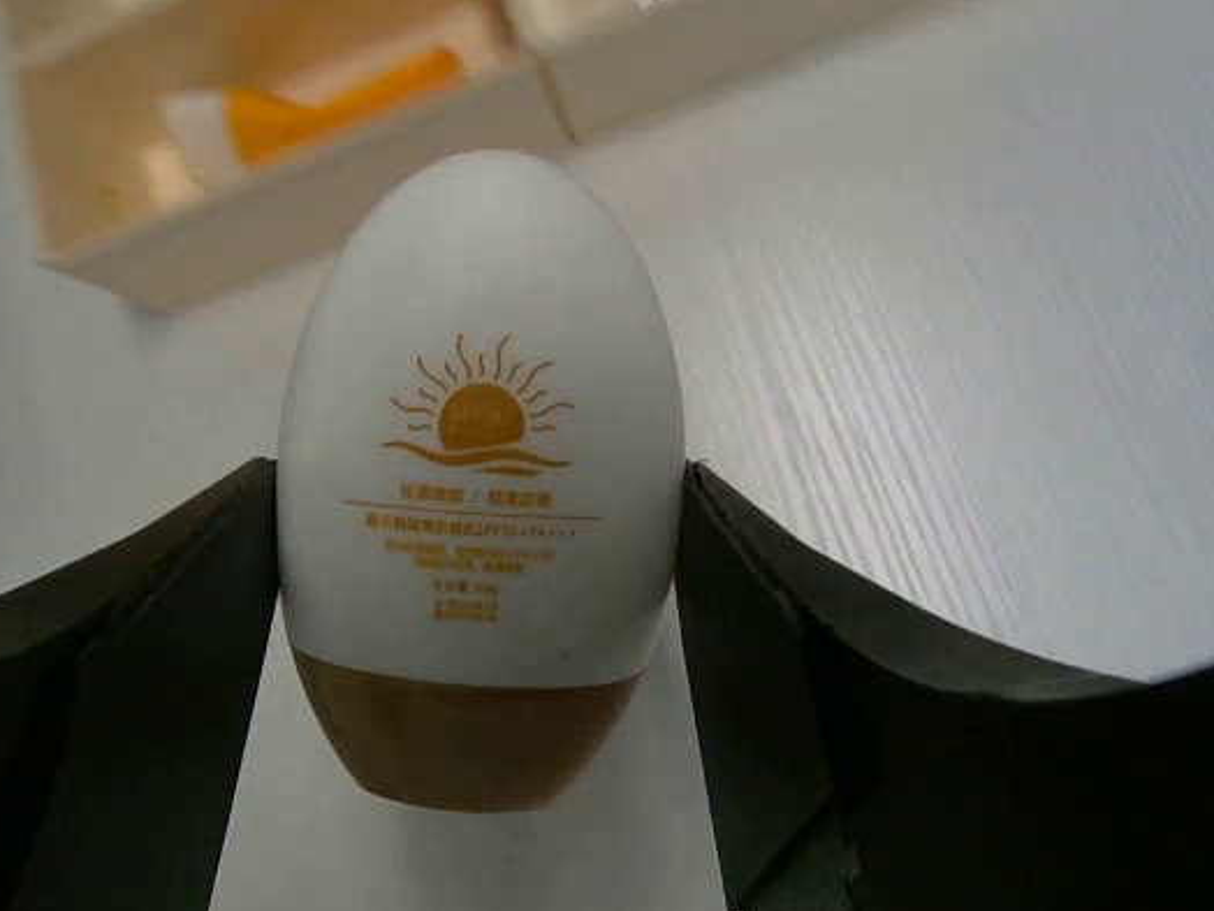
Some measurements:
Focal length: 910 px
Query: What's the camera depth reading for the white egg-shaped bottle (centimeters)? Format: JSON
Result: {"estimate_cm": 12.0}
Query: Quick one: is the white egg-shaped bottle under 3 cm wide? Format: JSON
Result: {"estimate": false}
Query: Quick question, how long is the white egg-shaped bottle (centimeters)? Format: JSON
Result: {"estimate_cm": 9.4}
